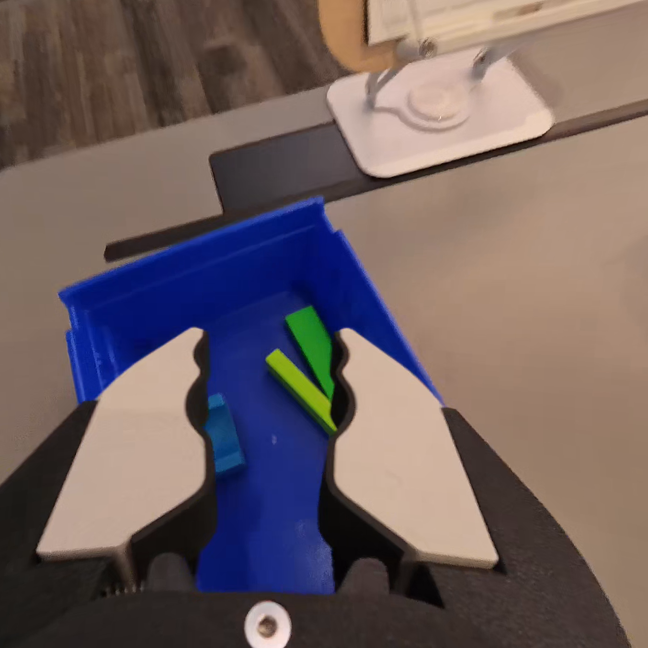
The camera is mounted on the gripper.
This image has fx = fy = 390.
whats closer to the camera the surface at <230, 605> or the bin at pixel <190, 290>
the surface at <230, 605>
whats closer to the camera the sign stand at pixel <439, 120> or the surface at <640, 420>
the surface at <640, 420>
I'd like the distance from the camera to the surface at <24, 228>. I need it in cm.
40.9 centimeters
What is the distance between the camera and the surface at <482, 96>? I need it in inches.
20.3 inches
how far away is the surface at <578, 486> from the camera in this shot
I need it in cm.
32.6 centimeters
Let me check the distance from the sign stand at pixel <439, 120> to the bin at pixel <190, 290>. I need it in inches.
14.1 inches
